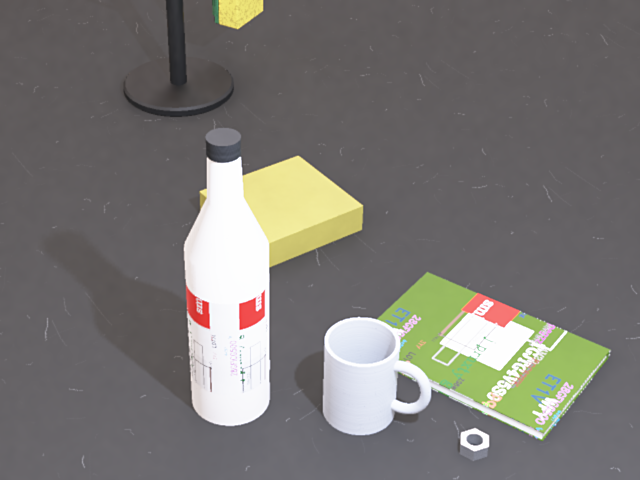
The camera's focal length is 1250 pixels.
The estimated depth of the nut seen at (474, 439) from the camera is 1.19 m.
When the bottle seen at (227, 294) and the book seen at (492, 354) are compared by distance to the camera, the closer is the bottle.
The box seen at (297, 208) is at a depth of 1.44 m.
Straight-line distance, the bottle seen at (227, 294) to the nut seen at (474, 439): 0.28 m.
